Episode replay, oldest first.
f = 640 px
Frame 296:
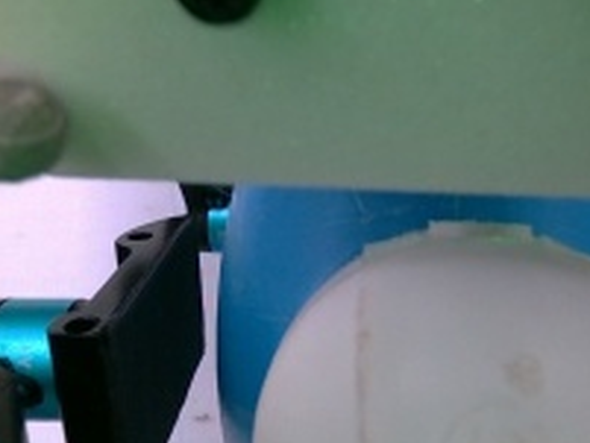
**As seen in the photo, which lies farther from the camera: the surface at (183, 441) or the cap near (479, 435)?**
surface at (183, 441)

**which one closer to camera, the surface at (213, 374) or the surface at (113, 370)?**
surface at (113, 370)

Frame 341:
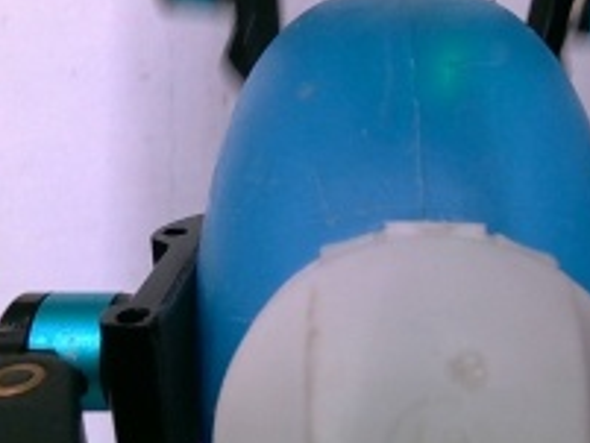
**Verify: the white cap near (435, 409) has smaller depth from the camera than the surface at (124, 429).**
Yes.

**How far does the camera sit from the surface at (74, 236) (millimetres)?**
309

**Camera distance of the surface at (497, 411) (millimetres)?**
55

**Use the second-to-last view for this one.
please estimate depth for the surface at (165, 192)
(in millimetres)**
289

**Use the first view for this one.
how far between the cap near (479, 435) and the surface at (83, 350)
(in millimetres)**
48

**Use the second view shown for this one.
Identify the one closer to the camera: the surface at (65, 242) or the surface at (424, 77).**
surface at (424, 77)

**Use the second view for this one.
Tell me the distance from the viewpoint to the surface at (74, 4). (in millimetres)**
308

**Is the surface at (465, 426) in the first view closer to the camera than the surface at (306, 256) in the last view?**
Yes.

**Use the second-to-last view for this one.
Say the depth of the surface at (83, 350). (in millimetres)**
79

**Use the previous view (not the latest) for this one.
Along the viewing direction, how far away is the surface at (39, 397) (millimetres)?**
82

